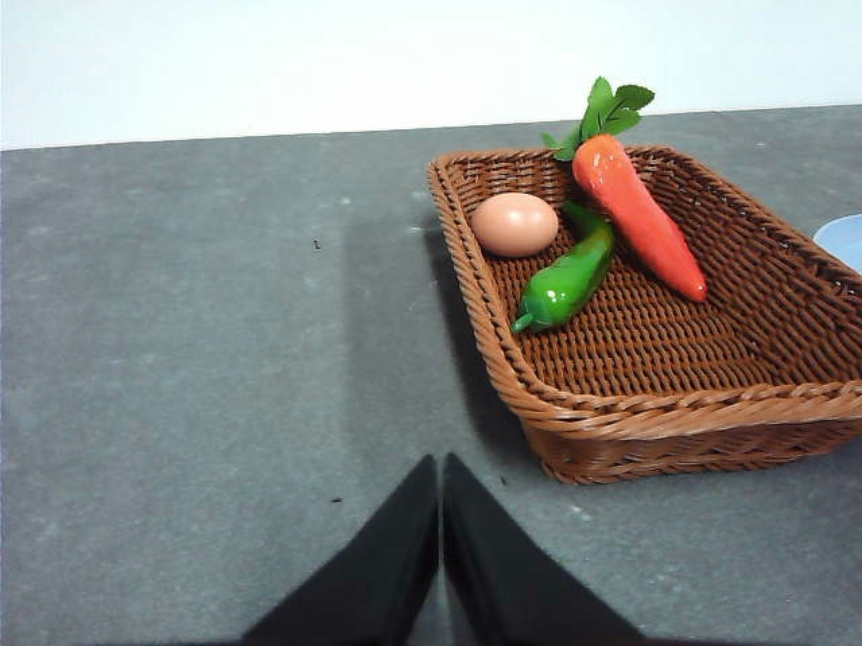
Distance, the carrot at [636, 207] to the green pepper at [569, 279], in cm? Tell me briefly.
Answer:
The straight-line distance between the carrot at [636, 207] and the green pepper at [569, 279] is 9.7 centimetres.
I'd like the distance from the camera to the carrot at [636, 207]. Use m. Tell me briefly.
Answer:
From where the picture was taken, the carrot at [636, 207] is about 0.405 metres away.
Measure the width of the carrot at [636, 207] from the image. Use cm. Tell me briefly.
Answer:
Measured across, the carrot at [636, 207] comes to 2.9 centimetres.
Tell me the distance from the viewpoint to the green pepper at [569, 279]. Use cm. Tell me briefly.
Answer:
The estimated depth of the green pepper at [569, 279] from the camera is 34.6 centimetres.
